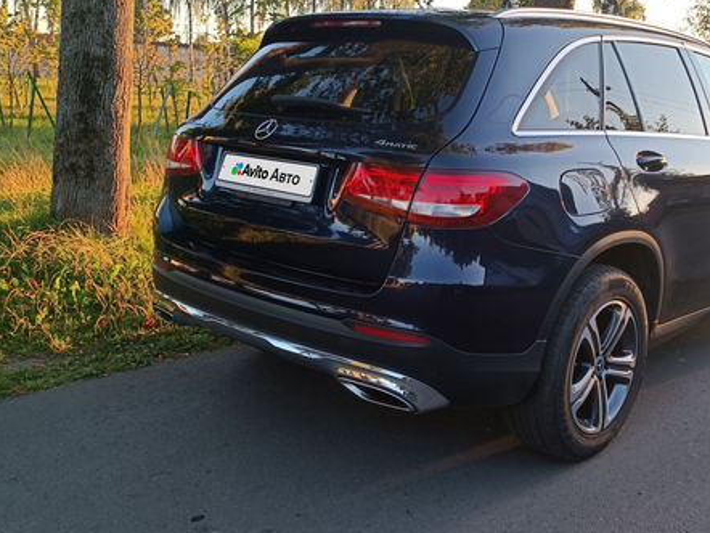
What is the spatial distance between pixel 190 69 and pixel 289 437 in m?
15.0

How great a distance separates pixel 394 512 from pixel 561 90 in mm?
1806

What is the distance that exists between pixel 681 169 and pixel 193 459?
8.49ft

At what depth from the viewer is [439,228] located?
2.67 metres

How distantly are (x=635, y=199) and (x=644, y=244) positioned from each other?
221 millimetres

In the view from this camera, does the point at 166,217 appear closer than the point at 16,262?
Yes

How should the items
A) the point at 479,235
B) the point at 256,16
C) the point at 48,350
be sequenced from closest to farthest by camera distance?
the point at 479,235 < the point at 48,350 < the point at 256,16

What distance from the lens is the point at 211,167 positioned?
3369 mm

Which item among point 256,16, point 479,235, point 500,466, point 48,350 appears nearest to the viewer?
point 479,235

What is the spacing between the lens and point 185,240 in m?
3.49

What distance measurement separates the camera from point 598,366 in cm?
326

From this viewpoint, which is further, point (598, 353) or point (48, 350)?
point (48, 350)

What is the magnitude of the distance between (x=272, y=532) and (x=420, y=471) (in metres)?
0.70

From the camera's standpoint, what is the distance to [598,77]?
11.0 feet

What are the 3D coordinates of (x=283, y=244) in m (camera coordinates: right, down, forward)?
(-0.27, -0.09, 3.03)

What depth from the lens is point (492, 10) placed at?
331 cm

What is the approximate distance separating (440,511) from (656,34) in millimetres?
2651

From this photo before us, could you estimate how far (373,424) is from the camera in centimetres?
354

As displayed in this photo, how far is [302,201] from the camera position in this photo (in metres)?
2.96

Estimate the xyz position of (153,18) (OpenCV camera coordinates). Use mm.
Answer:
(-4138, -5133, 16145)

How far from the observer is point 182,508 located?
285 centimetres

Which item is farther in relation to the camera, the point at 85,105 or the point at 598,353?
the point at 85,105

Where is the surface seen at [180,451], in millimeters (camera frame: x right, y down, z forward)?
(-717, 768, 3280)
